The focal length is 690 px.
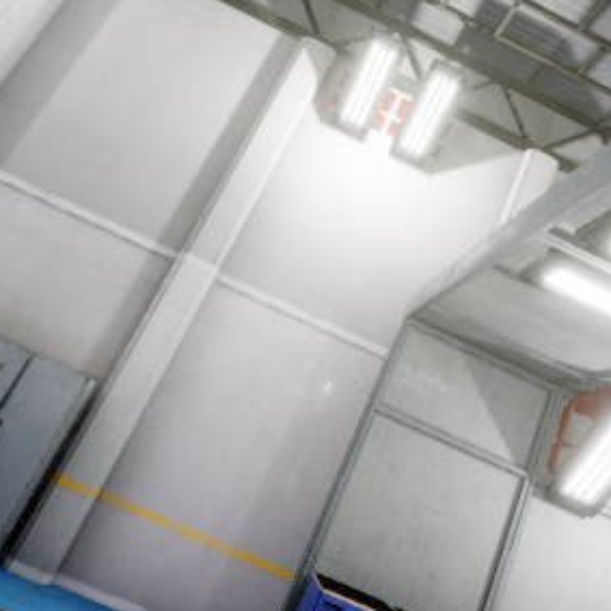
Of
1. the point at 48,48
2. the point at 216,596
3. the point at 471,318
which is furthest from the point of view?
the point at 48,48

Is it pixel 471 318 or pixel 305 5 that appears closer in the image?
pixel 471 318

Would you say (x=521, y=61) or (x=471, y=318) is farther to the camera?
(x=521, y=61)

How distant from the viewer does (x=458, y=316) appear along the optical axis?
728 cm

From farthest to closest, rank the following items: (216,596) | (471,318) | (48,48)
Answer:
(48,48) → (216,596) → (471,318)

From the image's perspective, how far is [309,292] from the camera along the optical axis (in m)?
10.00

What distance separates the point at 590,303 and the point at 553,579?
4.00 m

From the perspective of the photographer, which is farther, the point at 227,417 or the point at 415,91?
the point at 415,91

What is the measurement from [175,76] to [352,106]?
8.80 feet

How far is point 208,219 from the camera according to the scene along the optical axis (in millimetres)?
9801

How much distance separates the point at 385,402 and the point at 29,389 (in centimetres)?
419

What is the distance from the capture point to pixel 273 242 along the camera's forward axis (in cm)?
1007

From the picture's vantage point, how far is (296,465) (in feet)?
31.5

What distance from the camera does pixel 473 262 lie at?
5785mm

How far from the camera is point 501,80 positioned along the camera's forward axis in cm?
1081

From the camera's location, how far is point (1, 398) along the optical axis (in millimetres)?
8821

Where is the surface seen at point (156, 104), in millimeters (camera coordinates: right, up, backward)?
(-2137, 2997, -10249)

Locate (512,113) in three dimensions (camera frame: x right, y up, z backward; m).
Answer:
(3.46, 3.20, -10.81)

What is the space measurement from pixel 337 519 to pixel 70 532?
340cm

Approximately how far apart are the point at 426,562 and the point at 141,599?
11.9 ft

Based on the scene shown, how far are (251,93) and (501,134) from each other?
4.05 m

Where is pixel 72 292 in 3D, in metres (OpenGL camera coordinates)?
(-2.99, 0.25, -9.73)

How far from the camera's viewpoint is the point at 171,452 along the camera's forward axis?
952 cm
